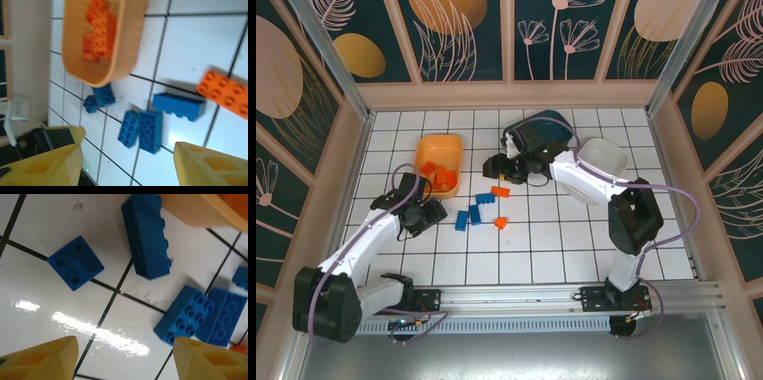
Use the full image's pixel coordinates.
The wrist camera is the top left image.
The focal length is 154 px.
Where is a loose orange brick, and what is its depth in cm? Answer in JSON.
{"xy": [226, 93], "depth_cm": 17.5}
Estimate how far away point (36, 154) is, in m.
0.211
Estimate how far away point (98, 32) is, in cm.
26.0
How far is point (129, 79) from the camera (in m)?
0.286
